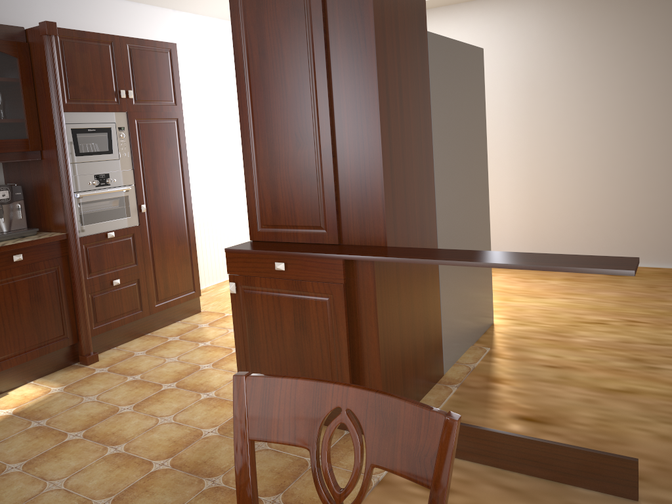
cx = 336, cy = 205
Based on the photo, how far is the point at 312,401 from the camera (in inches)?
31.5

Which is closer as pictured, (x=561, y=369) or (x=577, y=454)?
(x=577, y=454)

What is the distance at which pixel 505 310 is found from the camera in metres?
4.05

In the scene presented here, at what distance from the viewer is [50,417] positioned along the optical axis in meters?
2.86

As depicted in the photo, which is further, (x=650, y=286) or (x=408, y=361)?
(x=650, y=286)

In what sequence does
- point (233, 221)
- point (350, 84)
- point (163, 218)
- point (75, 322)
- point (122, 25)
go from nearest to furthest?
point (350, 84), point (75, 322), point (163, 218), point (122, 25), point (233, 221)

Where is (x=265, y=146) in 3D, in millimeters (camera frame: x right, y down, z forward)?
(-326, -275, 2681)

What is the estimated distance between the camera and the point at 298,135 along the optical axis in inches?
101

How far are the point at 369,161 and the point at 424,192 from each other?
18.7 inches

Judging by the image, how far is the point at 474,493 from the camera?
2044 mm

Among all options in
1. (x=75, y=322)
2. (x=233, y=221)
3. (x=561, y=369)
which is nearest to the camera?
(x=561, y=369)

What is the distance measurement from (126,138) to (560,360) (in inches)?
118

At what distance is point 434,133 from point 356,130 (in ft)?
1.99

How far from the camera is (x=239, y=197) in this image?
5.70 metres

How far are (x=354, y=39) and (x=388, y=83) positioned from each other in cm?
23

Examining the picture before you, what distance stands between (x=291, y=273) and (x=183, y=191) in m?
2.07

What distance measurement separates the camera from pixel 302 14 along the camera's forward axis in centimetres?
248

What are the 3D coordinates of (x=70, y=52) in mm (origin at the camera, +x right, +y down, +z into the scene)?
(-1603, -927, 3504)

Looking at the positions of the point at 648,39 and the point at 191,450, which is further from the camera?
the point at 648,39

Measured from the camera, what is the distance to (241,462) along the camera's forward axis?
819 millimetres

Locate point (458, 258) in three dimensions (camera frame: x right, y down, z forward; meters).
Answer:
(0.45, 0.19, 2.13)

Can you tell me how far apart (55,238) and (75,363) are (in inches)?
31.5

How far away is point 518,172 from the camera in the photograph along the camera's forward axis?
543 centimetres
